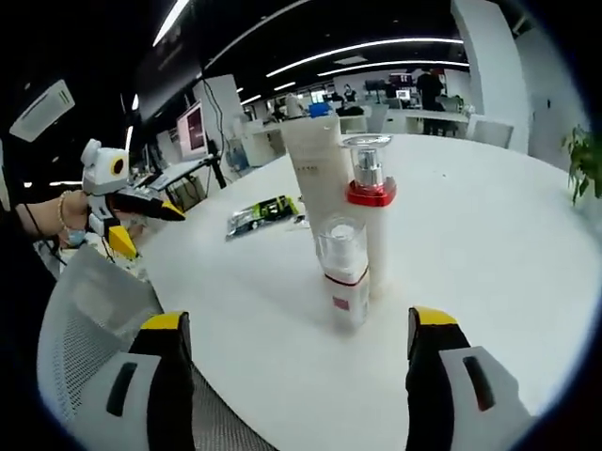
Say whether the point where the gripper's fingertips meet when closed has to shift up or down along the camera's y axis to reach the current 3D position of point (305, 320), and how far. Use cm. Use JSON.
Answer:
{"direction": "down", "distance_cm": 5.1}

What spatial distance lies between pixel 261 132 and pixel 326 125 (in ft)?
12.658

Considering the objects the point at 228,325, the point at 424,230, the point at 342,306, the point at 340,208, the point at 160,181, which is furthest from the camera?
the point at 160,181

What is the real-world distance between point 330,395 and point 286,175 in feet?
2.031

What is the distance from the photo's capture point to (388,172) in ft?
1.593

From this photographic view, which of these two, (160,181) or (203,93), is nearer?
(160,181)

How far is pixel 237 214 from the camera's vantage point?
0.482 meters

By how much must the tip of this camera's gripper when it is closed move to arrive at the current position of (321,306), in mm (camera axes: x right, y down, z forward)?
(15, 39, 88)

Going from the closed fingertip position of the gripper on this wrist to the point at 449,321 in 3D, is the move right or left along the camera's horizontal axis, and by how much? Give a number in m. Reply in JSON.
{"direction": "right", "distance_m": 0.063}

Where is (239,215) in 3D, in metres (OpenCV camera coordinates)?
(-0.144, -0.024, 0.473)

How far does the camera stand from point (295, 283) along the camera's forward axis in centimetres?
25.7

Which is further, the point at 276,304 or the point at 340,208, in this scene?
the point at 276,304

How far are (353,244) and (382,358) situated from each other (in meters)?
0.124

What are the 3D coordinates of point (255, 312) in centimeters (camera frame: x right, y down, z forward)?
(-5.4, 10.9, 23.0)

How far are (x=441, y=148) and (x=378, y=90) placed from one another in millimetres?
4936

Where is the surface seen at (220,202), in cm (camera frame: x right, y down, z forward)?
(-24.8, -7.4, 59.9)

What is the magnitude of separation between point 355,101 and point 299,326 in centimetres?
569.2

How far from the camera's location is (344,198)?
0.173m

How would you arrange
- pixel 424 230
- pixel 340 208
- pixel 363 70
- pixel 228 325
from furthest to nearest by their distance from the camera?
pixel 363 70
pixel 424 230
pixel 228 325
pixel 340 208

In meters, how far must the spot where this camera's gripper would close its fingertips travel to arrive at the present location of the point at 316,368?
0.086

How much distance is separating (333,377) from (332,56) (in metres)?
6.024

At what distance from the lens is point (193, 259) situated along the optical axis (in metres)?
0.363

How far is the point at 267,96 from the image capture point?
15.274 feet

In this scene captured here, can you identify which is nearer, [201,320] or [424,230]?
[201,320]

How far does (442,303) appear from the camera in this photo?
0.546 feet

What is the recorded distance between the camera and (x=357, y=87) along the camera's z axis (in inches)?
165.62

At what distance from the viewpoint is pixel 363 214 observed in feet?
0.496
